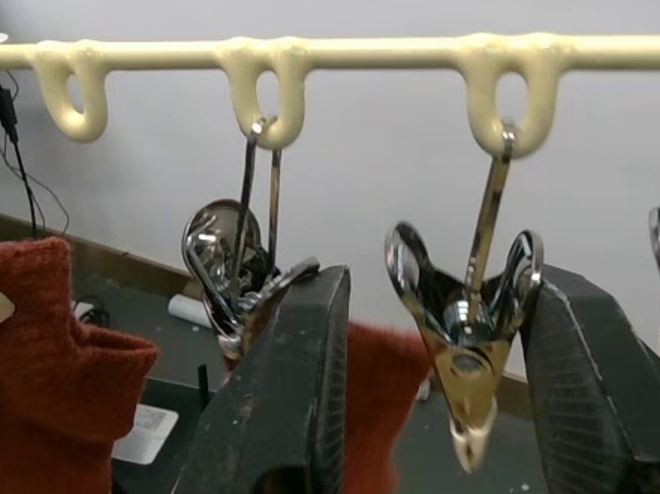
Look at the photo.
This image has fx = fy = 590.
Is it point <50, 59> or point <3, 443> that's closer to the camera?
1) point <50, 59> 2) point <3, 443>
1
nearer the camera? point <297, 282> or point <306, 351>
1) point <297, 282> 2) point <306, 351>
2
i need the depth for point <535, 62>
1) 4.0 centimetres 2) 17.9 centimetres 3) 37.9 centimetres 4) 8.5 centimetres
4
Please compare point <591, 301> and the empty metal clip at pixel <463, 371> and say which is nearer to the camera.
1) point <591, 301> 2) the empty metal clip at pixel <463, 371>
1
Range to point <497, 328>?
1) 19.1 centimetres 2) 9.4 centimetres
2
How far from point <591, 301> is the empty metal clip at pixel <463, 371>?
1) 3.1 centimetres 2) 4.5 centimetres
1
